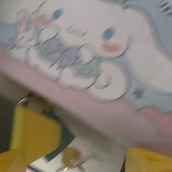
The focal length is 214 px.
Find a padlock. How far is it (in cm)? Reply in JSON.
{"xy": [69, 157], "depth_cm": 17.3}
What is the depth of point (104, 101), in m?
0.108
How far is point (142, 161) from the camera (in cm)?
7.6
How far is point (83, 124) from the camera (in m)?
0.180
